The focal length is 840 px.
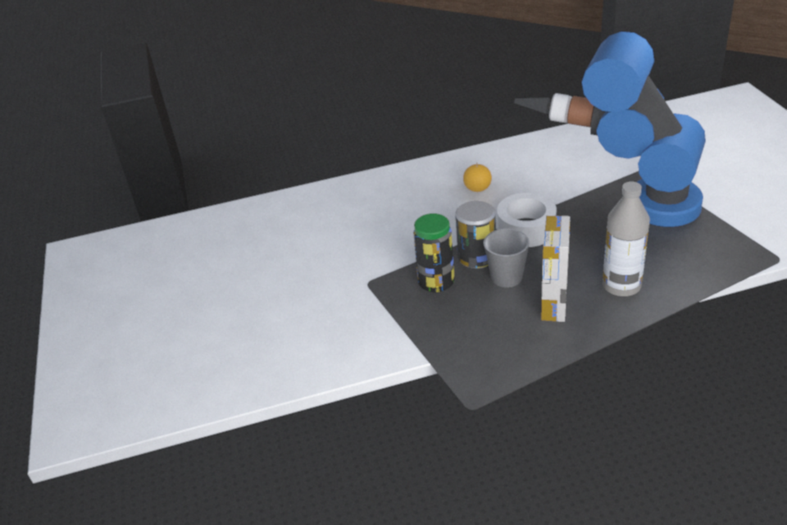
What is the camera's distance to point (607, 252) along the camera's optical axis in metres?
1.460

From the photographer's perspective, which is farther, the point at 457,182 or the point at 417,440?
the point at 417,440

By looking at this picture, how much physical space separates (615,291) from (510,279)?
186mm

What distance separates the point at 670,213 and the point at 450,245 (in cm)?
45.1

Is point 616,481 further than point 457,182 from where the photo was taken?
Yes

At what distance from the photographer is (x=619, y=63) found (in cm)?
147.5

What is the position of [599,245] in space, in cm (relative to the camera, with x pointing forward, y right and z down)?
(160.7, 39.4, -3.2)

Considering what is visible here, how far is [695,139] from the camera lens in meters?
1.566

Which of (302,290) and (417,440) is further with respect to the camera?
(417,440)

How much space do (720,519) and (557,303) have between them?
0.813 metres

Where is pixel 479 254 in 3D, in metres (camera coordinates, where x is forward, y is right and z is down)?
(1.562, 0.159, -0.014)

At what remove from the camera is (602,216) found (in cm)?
167.6

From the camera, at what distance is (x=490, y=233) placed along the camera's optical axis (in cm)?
153.2

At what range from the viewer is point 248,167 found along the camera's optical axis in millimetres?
3222

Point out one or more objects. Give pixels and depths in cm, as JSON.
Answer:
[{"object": "cup", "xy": [507, 265], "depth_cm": 149.4}, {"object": "bottle", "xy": [625, 243], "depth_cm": 141.8}]

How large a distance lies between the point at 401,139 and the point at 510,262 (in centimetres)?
186.1

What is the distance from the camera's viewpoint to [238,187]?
3.121 m

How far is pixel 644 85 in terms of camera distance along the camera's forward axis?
152.2cm
